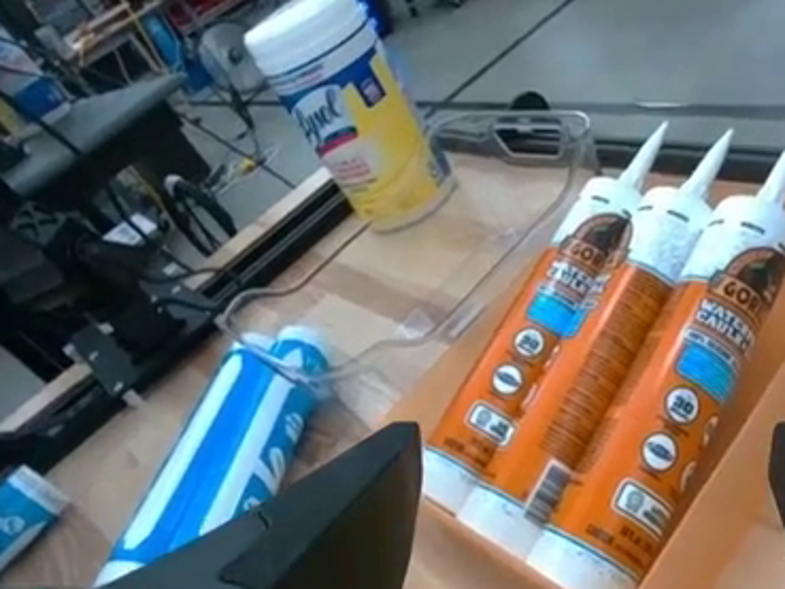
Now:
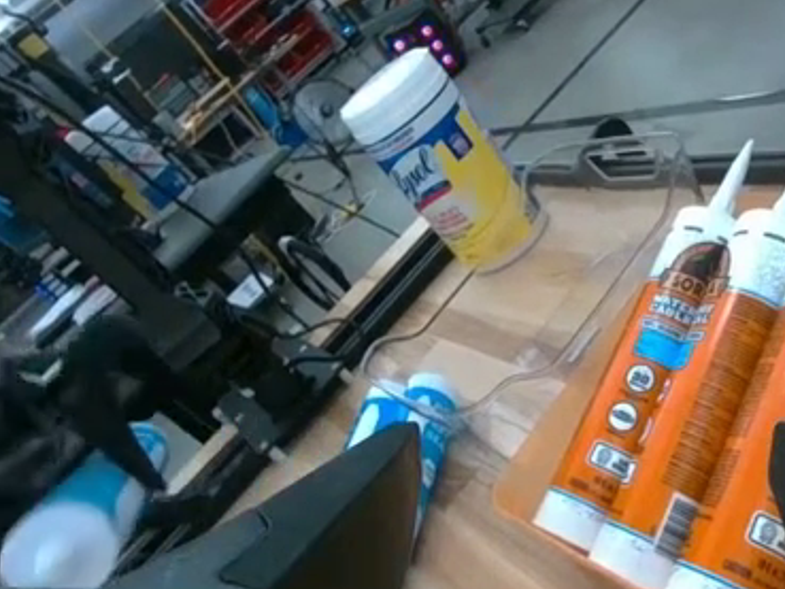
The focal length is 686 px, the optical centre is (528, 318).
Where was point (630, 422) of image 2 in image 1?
[514, 385]
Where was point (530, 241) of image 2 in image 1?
[434, 205]
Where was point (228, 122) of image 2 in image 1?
[123, 50]
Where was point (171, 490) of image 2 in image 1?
[3, 427]
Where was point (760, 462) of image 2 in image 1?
[638, 431]
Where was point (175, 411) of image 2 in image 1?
[18, 344]
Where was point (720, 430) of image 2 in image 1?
[602, 399]
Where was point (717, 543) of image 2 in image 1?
[585, 509]
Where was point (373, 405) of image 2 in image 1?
[236, 357]
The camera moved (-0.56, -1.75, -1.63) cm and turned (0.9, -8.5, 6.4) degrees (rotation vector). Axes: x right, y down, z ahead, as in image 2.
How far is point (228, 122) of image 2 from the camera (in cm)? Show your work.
Same point in image 1: (123, 50)
Lens distortion: small
Without the rotation = (123, 50) rotated by (-0.9, 8.5, -6.4) degrees = (228, 119)
Parallax in y = 119 - 122 = -3 px, too small to triangulate
Estimated depth: about 468.8 cm
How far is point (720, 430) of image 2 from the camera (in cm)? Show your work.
Same point in image 1: (602, 399)
Lens distortion: small
Without the rotation = (602, 399) rotated by (-0.9, 8.5, -6.4) degrees = (717, 398)
Parallax in y = 398 - 430 = -32 px
Pixels from centre = 398 - 318 = 80 px
Depth = (focal length * move down - pixels from centre * move ahead) / parallax = (686 * (-1.75) - 80 * (-1.63)) / (-32) = (-1200.5 - (-130.4)) / (-32) = -1070.1 / (-32) = 33.4 cm
